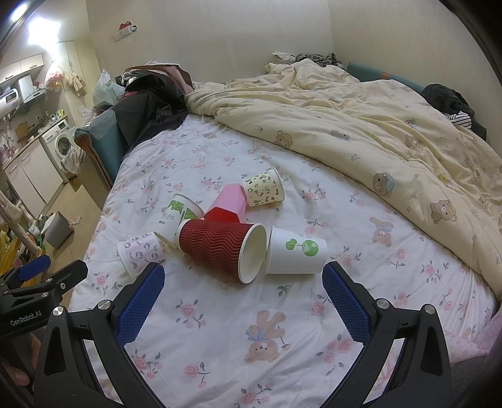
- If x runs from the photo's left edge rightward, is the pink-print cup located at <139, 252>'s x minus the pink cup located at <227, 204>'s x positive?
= no
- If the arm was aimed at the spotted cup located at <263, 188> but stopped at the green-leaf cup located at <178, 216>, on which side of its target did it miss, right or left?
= left
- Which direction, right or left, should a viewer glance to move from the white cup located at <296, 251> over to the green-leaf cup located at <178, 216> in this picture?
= left
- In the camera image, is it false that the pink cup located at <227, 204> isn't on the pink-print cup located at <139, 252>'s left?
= no
